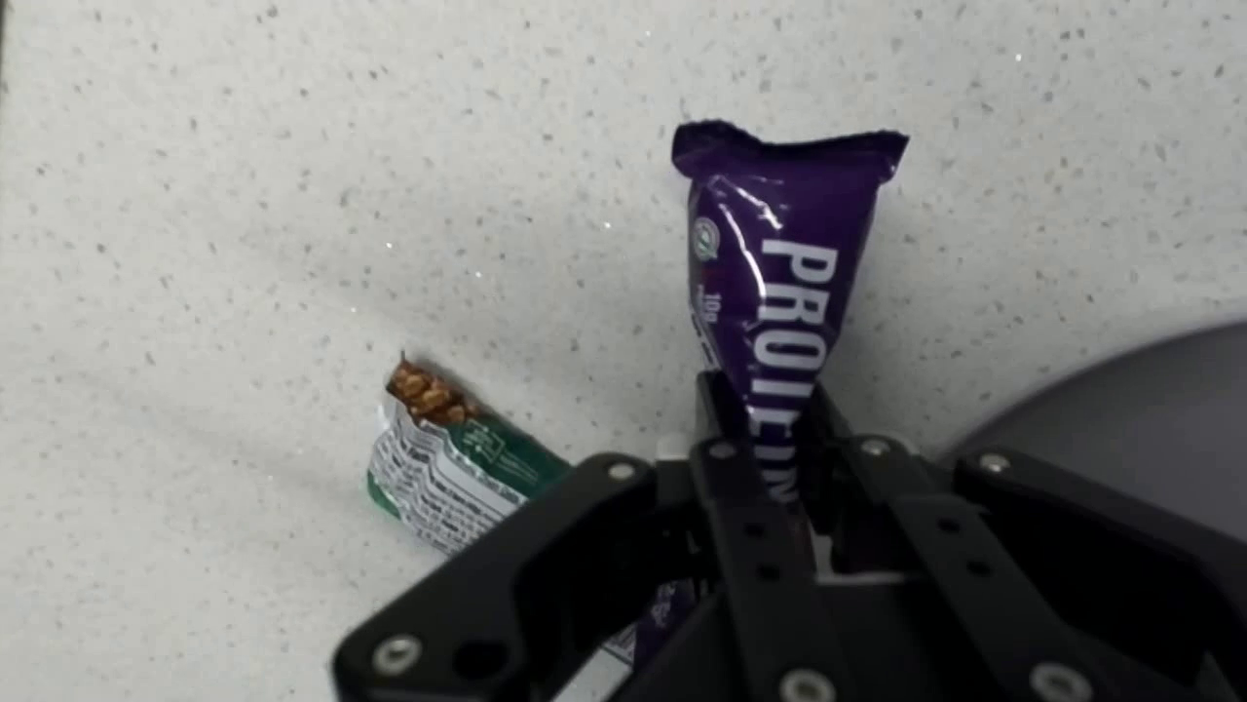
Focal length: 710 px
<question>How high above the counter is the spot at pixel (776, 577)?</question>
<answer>128 mm</answer>
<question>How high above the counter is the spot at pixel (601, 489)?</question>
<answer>103 mm</answer>
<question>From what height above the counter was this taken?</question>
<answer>202 mm</answer>
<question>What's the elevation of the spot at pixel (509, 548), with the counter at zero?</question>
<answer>120 mm</answer>
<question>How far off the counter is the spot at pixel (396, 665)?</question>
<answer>142 mm</answer>
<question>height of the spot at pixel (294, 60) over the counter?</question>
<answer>0 mm</answer>
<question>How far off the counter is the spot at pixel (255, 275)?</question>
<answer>0 mm</answer>
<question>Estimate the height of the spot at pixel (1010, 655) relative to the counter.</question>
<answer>141 mm</answer>
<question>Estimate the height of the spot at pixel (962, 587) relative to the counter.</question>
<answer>129 mm</answer>
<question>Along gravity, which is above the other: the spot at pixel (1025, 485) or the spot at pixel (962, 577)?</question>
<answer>the spot at pixel (962, 577)</answer>
